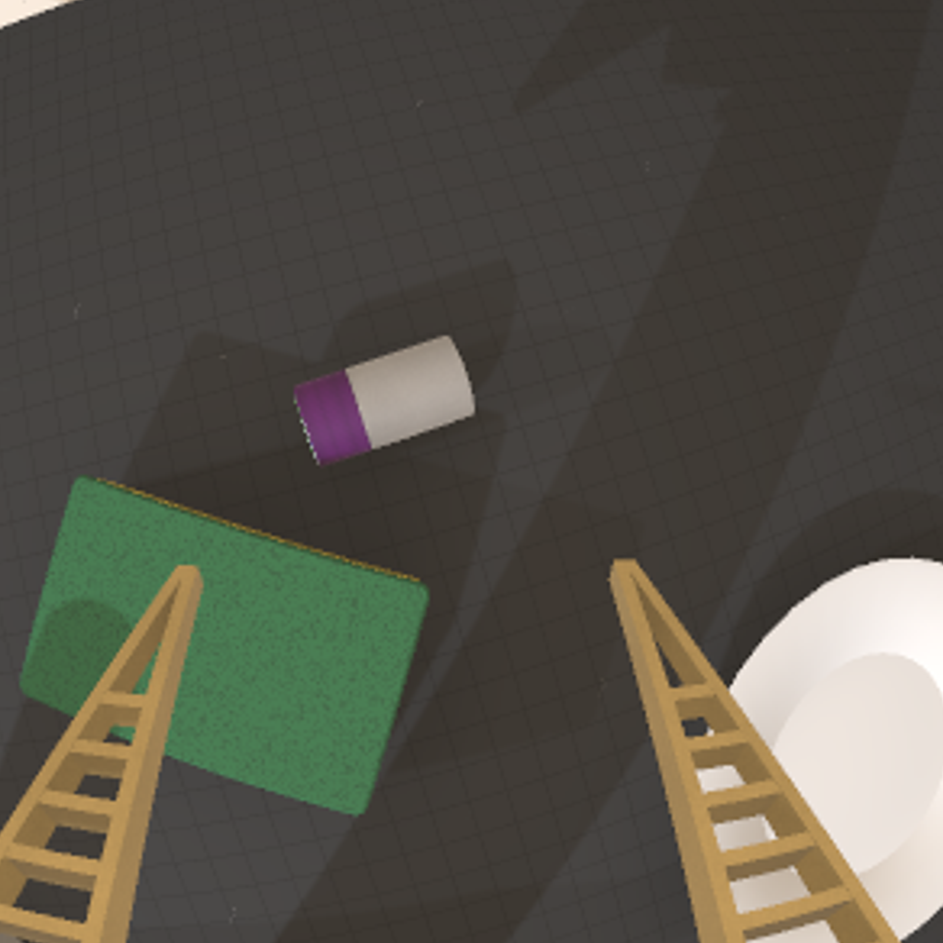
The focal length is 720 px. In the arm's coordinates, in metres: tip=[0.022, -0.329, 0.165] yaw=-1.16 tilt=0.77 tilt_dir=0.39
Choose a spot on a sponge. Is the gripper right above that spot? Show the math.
Sponge: at (256, 647)
Going straight down, the gripper lands at: (398, 565)
Offset right in the image ≈ -0.039 m
Offset up in the image ≈ -0.021 m
Image right, in the arm's axes = (cos(yaw), sin(yaw)) = (cos(-1.16), sin(-1.16)) = (0.399, -0.917)
Image up, in the arm's axes = (-sin(yaw), cos(yaw)) = (0.917, 0.399)
Move = offset right × image right + offset up × image up = -0.039 × (0.399, -0.917) + (-0.021) × (0.917, 0.399) = (-0.035, 0.027) m
Target = tip + move = (0.022, -0.329) + (-0.035, 0.027) = (-0.013, -0.302) m
Length of the move = √((-0.035)² + 0.027²) = 0.044 m
Lined up (within 0.02 m)? 0.044 ≥ 0.02, so no
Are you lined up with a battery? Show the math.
Battery: at (385, 398)
Going straight down, the gripper lands at: (398, 565)
Offset right in the image ≈ -0.004 m
Offset up in the image ≈ 0.049 m
Image right, in the arm's axes = (cos(yaw), sin(yaw)) = (cos(-1.16), sin(-1.16)) = (0.399, -0.917)
Image up, in the arm's axes = (-sin(yaw), cos(yaw)) = (0.917, 0.399)
Move = offset right × image right + offset up × image up = -0.004 × (0.399, -0.917) + 0.049 × (0.917, 0.399) = (0.043, 0.023) m
Target = tip + move = (0.022, -0.329) + (0.043, 0.023) = (0.065, -0.306) m
Length of the move = √(0.043² + 0.023²) = 0.049 m
Lined up (within 0.02 m)? 0.049 ≥ 0.02, so no
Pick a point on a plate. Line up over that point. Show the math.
Plate: at (883, 741)
Going straight down, the gripper lands at: (398, 565)
Offset right in the image ≈ 0.178 m
Offset up in the image ≈ -0.079 m
Image right, in the arm's axes = (cos(yaw), sin(yaw)) = (cos(-1.16), sin(-1.16)) = (0.399, -0.917)
Image up, in the arm's axes = (-sin(yaw), cos(yaw)) = (0.917, 0.399)
Move = offset right × image right + offset up × image up = 0.178 × (0.399, -0.917) + (-0.079) × (0.917, 0.399) = (-0.001, -0.195) m
Target = tip + move = (0.022, -0.329) + (-0.001, -0.195) = (0.021, -0.524) m
Length of the move = √((-0.001)² + (-0.195)²) = 0.195 m
Lined up to begin with (within 0.02 m)? 0.195 ≥ 0.02, so no
